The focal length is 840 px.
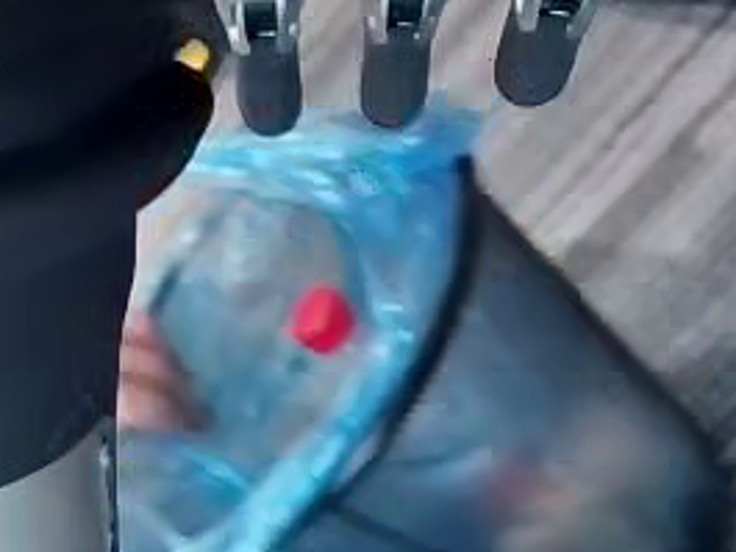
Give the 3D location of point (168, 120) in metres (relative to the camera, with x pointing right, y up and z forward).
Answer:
(-0.013, 0.010, 0.053)

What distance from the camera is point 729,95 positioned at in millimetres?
555

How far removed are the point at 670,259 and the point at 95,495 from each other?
1.606 ft

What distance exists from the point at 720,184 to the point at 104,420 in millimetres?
516

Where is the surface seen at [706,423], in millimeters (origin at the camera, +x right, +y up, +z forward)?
(176, -76, 457)

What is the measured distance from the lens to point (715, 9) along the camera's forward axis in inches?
23.62

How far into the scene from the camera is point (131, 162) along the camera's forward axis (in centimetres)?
5.1

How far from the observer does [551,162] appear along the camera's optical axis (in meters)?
0.624

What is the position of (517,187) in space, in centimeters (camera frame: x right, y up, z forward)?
(11.0, 6.7, 63.3)

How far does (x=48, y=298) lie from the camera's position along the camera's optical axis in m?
0.055

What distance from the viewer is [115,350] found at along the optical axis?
6.6 centimetres

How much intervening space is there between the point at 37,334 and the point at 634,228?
52.8 centimetres

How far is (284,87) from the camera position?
0.167 metres

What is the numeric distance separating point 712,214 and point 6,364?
0.516m

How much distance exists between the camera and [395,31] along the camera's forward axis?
0.505 ft

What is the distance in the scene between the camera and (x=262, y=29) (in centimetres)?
14.8
